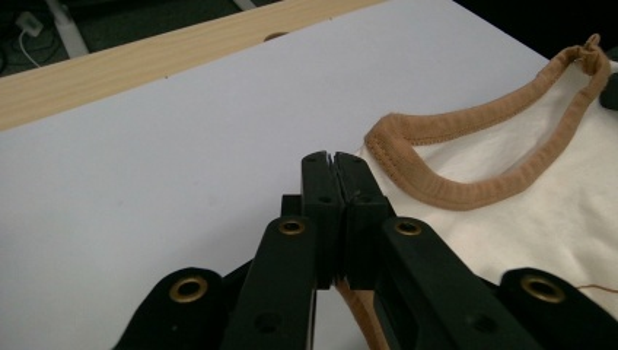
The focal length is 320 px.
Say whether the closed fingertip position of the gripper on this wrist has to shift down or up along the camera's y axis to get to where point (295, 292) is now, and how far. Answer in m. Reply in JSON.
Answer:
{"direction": "down", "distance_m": 0.019}

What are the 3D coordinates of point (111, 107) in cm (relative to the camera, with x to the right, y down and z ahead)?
(-17.1, -5.9, 27.2)

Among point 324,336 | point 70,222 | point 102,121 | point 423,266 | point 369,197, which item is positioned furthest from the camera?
point 102,121

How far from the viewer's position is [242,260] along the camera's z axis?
210 millimetres

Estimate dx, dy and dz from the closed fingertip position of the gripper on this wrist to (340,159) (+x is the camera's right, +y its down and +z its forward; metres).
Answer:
(0.001, -0.007, 0.002)

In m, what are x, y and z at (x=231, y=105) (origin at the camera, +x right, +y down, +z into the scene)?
(-0.070, -0.063, 0.285)

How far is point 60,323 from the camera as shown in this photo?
0.589 feet

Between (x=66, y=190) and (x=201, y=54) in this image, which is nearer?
(x=66, y=190)

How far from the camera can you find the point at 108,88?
1.025ft

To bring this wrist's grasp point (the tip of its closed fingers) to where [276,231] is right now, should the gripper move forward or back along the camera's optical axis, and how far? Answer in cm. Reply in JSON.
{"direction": "back", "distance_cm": 3.8}

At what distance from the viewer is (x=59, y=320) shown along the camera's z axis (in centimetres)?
18.0

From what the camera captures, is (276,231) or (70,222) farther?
(70,222)

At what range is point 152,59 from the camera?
0.343 m

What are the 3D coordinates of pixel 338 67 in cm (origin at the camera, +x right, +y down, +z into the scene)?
(3.1, -11.2, 32.9)

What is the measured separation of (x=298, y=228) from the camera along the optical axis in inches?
3.02

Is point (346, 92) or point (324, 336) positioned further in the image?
point (346, 92)

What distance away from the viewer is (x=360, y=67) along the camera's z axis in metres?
0.333

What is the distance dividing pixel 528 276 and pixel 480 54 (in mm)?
384

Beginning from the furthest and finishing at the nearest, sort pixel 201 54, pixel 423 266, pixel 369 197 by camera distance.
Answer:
pixel 201 54, pixel 369 197, pixel 423 266

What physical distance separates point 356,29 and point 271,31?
0.344 feet

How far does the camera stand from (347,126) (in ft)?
0.936

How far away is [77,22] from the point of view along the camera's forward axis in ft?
4.387

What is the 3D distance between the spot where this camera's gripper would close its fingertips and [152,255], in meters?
0.155

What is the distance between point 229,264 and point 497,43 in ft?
1.334

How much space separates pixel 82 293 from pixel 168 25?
149.8 cm

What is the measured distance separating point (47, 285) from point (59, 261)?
1.4 centimetres

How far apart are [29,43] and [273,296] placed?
5.518 ft
